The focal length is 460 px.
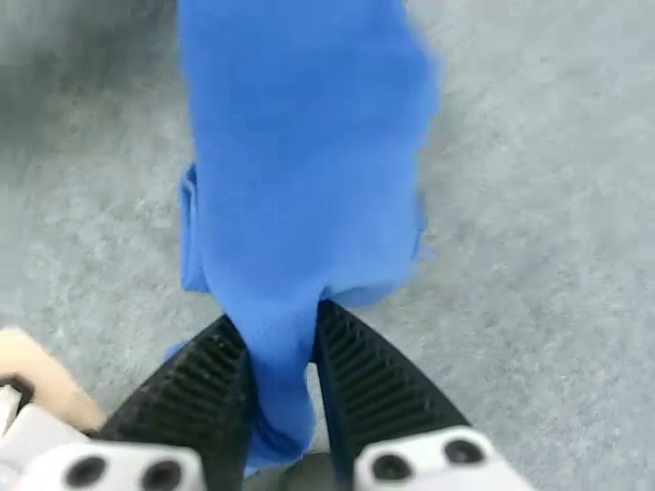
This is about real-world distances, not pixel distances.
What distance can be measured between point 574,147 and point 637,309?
0.139m

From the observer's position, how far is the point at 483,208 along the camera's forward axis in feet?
0.978

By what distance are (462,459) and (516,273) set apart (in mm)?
262

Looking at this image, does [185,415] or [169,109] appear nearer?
[185,415]

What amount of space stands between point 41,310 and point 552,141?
31.9 cm

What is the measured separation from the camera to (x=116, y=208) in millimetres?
252

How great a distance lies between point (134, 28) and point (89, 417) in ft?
0.721

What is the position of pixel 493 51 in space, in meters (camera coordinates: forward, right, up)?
(0.277, 0.102, 0.111)

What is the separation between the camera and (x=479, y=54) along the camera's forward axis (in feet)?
0.903

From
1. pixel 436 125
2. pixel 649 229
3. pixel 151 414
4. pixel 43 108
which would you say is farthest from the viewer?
pixel 649 229

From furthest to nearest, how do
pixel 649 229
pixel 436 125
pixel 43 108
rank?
pixel 649 229
pixel 436 125
pixel 43 108

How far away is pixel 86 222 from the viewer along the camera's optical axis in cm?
25.0

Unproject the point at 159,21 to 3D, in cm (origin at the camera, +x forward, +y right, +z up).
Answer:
(23.7, -8.2, 11.0)

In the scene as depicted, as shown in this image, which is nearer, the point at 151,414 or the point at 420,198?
the point at 151,414

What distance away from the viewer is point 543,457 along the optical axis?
1.189ft

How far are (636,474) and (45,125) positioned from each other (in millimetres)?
502

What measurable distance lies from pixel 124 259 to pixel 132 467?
205 mm

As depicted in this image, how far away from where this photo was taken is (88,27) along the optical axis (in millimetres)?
231

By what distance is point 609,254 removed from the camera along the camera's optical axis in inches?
12.92

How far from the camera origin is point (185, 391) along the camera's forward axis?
0.093m

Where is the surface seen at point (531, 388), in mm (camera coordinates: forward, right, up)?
(342, 154, -109)

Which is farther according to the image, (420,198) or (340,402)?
(420,198)

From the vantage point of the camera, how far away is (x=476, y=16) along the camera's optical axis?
10.65 inches
